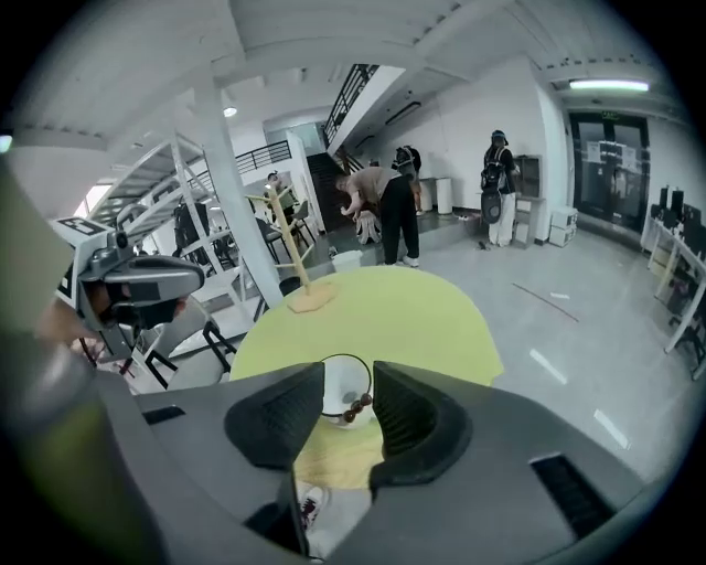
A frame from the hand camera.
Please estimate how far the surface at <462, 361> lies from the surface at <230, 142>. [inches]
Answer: Best guess: 89.2 inches.
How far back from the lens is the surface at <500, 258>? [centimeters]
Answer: 165.7 centimeters from the camera.
